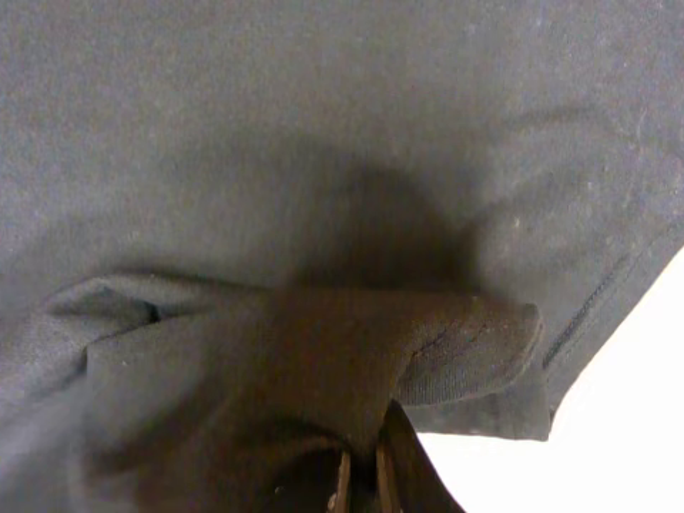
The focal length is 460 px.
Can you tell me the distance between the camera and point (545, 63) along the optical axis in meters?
0.17

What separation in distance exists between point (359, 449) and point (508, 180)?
0.13 m

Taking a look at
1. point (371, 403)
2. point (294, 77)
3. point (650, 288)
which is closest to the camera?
point (371, 403)

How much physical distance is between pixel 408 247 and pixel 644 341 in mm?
119

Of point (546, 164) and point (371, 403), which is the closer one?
point (371, 403)

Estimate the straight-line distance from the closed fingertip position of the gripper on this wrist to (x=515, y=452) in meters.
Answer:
0.15

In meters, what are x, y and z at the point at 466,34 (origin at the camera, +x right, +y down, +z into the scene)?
(0.047, -0.083, 0.171)

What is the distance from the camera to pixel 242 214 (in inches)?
6.79

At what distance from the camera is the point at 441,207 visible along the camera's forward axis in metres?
0.18

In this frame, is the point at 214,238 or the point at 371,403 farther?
the point at 214,238

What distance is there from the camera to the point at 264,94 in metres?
0.17

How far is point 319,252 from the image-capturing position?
17.7cm

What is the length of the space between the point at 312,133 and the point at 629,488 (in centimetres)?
22.1

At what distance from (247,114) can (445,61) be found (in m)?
0.08

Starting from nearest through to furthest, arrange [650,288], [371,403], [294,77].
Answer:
[371,403], [294,77], [650,288]

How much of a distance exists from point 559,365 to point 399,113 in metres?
0.13

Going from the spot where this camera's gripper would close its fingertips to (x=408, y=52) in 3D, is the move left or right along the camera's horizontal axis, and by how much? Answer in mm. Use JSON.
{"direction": "right", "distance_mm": 21}

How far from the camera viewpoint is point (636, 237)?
0.18 metres

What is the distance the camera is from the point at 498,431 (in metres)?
0.20

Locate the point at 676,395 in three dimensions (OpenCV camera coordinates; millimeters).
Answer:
(155, 64, 206)

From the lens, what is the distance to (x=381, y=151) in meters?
0.17

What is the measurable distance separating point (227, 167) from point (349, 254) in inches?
2.19

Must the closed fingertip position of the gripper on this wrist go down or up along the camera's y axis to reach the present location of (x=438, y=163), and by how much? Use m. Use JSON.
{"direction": "up", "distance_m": 0.070}

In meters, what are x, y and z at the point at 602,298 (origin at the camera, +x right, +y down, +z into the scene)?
(0.109, 0.018, 0.189)

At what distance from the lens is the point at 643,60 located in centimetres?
17.4

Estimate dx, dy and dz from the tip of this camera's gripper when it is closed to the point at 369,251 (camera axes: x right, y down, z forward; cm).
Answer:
(0.7, -3.6, 8.6)

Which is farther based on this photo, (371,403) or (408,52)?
(408,52)
